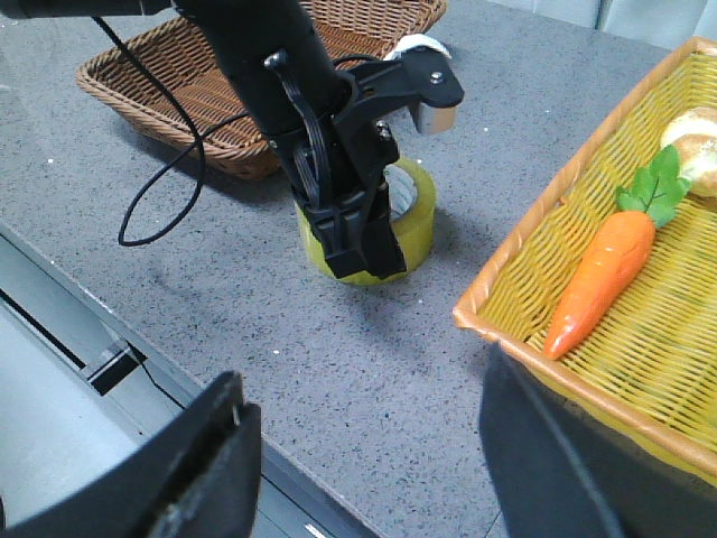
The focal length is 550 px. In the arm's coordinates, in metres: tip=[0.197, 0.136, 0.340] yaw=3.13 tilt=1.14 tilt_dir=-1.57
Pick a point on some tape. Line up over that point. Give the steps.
Tape: at (411, 187)
Spot straight below the gripper: below the image
Error right in the image ≈ 0.035 m
Error up in the image ≈ 0.287 m
Image right, in the arm's axes = (cos(yaw), sin(yaw)) = (cos(3.13), sin(3.13)) = (-1.000, 0.012)
Image up, in the arm's axes = (-sin(yaw), cos(yaw)) = (-0.012, -1.000)
Move = error right · image right + error up · image up = 0.035 · (-1.000, 0.012) + 0.287 · (-0.012, -1.000) = (-0.038, -0.287) m
Target = tip + move = (0.197, 0.136) + (-0.038, -0.287) = (0.159, -0.151) m
Distance to move = √((-0.038)² + (-0.287)²) = 0.290 m
Lined up already (within 0.02 m)? 0.290 ≥ 0.02, so no
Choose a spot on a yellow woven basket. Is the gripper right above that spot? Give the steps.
Yellow woven basket: at (643, 372)
Spot straight below the gripper: below the image
Error right in the image ≈ 0.173 m
Error up in the image ≈ 0.141 m
Image right, in the arm's axes = (cos(yaw), sin(yaw)) = (cos(3.13), sin(3.13)) = (-1.000, 0.012)
Image up, in the arm's axes = (-sin(yaw), cos(yaw)) = (-0.012, -1.000)
Move = error right · image right + error up · image up = 0.173 · (-1.000, 0.012) + 0.141 · (-0.012, -1.000) = (-0.175, -0.139) m
Target = tip + move = (0.197, 0.136) + (-0.175, -0.139) = (0.022, -0.003) m
Distance to move = √((-0.175)² + (-0.139)²) = 0.223 m
Lined up (within 0.02 m)? 0.223 ≥ 0.02, so no
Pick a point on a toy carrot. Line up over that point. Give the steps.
Toy carrot: at (616, 254)
Spot straight below the gripper: below the image
Error right in the image ≈ 0.171 m
Error up in the image ≈ 0.212 m
Image right, in the arm's axes = (cos(yaw), sin(yaw)) = (cos(3.13), sin(3.13)) = (-1.000, 0.012)
Image up, in the arm's axes = (-sin(yaw), cos(yaw)) = (-0.012, -1.000)
Move = error right · image right + error up · image up = 0.171 · (-1.000, 0.012) + 0.212 · (-0.012, -1.000) = (-0.174, -0.210) m
Target = tip + move = (0.197, 0.136) + (-0.174, -0.210) = (0.023, -0.074) m
Distance to move = √((-0.174)² + (-0.210)²) = 0.273 m
Lined up already (within 0.02 m)? 0.273 ≥ 0.02, so no
